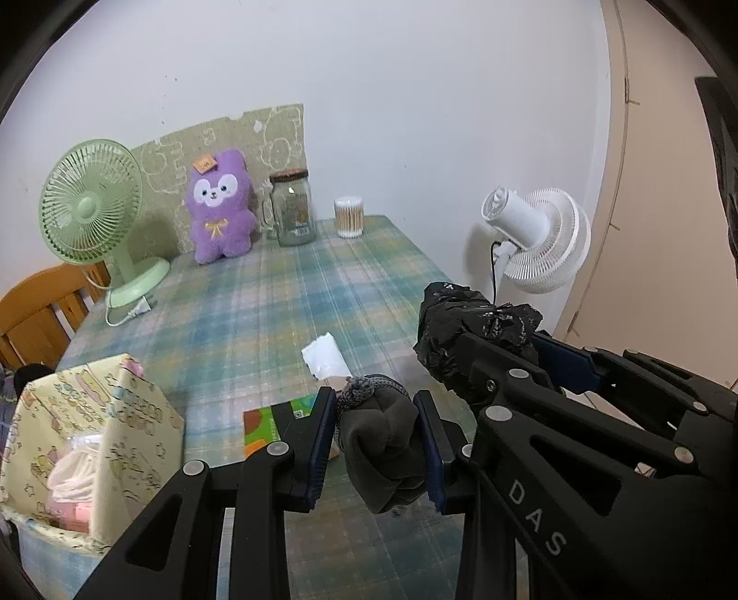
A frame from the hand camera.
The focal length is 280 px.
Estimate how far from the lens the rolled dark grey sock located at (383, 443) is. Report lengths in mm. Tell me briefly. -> I'd say 96 millimetres.
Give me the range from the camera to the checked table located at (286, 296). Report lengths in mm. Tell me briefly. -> Its depth is about 387 millimetres.
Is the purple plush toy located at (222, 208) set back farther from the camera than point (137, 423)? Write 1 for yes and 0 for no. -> 1
